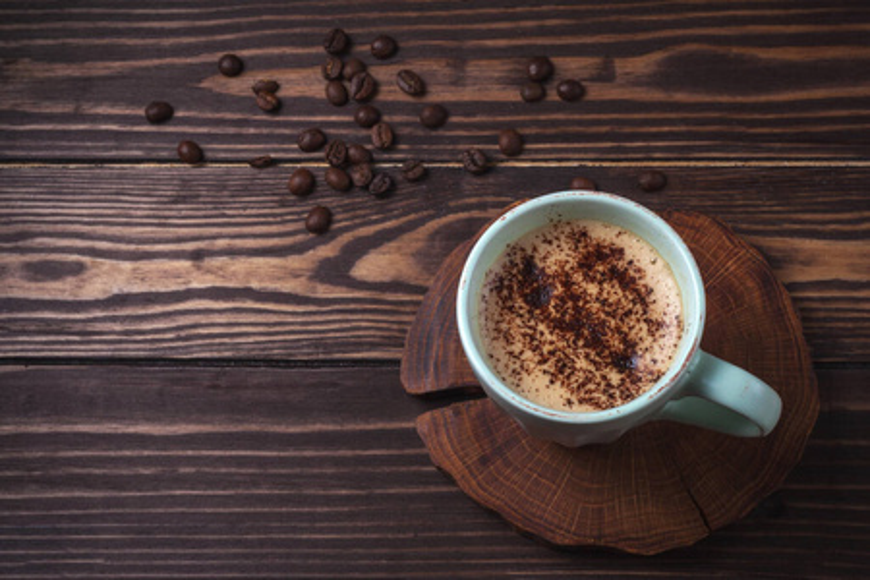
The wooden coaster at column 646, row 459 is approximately 6 inches in width.
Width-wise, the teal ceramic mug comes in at 3 inches.
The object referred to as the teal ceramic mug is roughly 5 inches long.
